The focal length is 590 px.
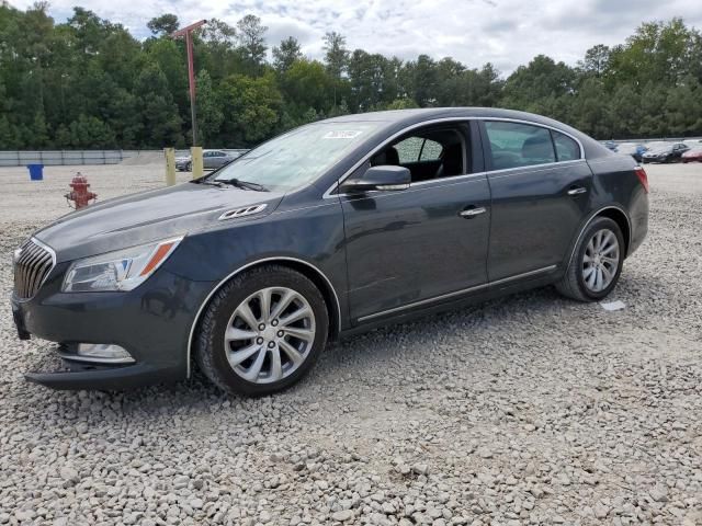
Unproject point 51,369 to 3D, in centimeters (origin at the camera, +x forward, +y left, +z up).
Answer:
(308, 157, -56)

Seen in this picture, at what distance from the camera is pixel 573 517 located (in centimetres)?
237

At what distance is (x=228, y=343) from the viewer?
317 cm

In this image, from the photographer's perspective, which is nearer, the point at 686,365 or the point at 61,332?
the point at 61,332

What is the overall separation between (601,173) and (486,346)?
1.89 m

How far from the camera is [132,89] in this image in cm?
7975

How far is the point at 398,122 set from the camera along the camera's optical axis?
3949 millimetres

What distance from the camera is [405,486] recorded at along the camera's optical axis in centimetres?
258

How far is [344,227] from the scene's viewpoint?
348cm

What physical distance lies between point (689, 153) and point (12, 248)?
1475 inches

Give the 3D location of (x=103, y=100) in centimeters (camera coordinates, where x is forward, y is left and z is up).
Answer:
(7594, 3184, 2097)

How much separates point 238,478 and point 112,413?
3.24 feet

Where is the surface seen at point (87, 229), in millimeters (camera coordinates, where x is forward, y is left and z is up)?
(3270, 1462, 185)

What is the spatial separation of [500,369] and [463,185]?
125 cm

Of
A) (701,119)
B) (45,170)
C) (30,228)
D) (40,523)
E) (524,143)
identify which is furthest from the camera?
(701,119)

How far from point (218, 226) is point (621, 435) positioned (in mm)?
2330

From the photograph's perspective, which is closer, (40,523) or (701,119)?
(40,523)

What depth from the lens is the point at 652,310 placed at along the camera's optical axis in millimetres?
4859

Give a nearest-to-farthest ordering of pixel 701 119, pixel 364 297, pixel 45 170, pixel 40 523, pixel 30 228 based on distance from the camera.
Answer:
1. pixel 40 523
2. pixel 364 297
3. pixel 30 228
4. pixel 45 170
5. pixel 701 119

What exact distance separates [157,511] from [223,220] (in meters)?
1.48

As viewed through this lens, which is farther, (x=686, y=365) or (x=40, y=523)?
(x=686, y=365)

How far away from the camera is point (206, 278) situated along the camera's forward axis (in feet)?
9.97

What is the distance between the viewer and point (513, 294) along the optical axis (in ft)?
15.9
